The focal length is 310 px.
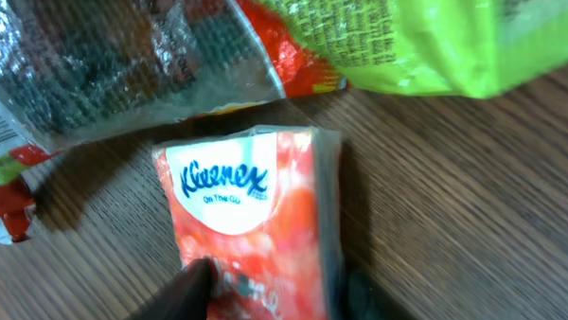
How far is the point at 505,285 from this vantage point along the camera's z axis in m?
0.089

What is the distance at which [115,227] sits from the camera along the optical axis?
131 millimetres

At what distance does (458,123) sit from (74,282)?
0.174 metres

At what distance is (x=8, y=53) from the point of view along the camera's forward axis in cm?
6.8

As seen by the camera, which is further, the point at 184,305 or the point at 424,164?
the point at 424,164

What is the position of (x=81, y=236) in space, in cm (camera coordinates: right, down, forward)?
(-9.3, 3.5, 13.8)

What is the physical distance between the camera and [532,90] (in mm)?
83

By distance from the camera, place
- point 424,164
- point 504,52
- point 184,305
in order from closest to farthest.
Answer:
point 504,52 < point 184,305 < point 424,164

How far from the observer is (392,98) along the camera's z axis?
0.305ft

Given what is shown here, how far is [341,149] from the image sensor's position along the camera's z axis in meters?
0.097

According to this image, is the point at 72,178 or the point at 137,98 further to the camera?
the point at 72,178

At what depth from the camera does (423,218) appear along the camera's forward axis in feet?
0.307

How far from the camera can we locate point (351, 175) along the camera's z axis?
0.324 ft

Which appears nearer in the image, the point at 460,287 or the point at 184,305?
the point at 184,305

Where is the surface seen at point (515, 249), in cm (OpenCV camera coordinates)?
(6.5, 2.5, 8.7)

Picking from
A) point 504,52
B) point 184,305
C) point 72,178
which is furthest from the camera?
point 72,178

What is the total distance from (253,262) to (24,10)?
0.255 feet

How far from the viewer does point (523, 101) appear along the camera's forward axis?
8.3 cm

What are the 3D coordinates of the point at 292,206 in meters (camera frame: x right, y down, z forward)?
(0.002, 0.011, 0.071)

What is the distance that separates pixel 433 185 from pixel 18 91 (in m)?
0.112

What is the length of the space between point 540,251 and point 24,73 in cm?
14.0

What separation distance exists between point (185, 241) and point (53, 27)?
6.1cm
